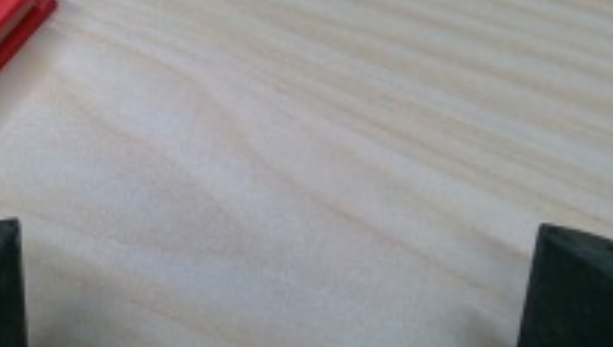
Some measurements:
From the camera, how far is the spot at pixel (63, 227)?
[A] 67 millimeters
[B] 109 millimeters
B
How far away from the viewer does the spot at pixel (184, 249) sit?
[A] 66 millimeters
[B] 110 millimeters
B
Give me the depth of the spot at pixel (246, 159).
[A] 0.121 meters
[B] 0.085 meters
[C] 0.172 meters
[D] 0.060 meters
A
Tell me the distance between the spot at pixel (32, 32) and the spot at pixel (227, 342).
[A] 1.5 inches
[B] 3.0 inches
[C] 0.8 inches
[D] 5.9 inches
B
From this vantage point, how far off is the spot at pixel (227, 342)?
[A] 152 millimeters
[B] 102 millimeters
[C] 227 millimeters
B
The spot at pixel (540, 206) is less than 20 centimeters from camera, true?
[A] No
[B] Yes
B
